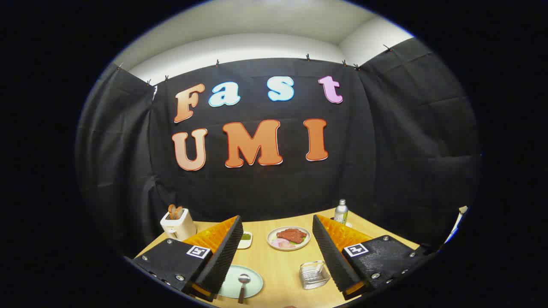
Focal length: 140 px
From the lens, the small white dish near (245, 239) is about 52.6 centimetres away.
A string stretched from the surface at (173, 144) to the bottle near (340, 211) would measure 104.0 centimetres.
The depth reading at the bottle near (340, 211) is 49.5 centimetres.
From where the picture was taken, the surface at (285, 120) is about 79.9 centimetres away.
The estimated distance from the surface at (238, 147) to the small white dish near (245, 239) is 56.5 centimetres.
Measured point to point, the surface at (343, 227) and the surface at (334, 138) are 82.5 centimetres apart.
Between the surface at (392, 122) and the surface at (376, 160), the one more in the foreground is the surface at (392, 122).
